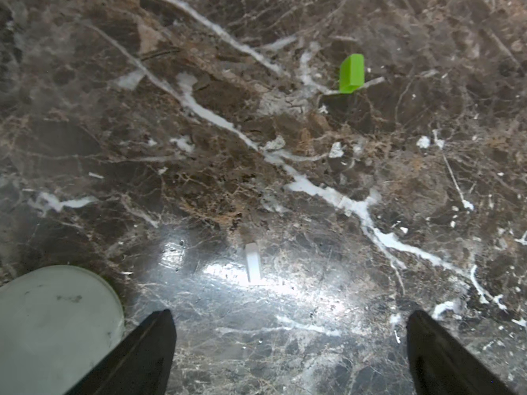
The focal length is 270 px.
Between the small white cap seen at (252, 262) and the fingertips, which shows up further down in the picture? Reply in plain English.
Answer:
In the picture, the fingertips appear further down.
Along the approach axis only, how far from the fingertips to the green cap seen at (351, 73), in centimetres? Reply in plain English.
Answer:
Looking down the gripper's axis, the fingertips are behind the green cap seen at (351, 73) by 9.5 centimetres.
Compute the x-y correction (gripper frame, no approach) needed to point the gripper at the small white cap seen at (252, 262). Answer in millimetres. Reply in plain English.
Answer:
The sideways and vertical offset from the gripper's axis to the small white cap seen at (252, 262) is 21 millimetres left and 31 millimetres down.
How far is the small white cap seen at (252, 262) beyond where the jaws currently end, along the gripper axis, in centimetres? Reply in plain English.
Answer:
Along the tool axis, the small white cap seen at (252, 262) sits beyond the tool tip by 6.2 centimetres.
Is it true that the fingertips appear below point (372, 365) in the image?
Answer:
No.
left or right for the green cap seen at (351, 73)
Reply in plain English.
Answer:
In this image, the green cap seen at (351, 73) sits on the gripper's right.
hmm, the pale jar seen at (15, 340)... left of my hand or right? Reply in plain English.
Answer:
In the photo, the pale jar seen at (15, 340) is found to the left of the gripper.
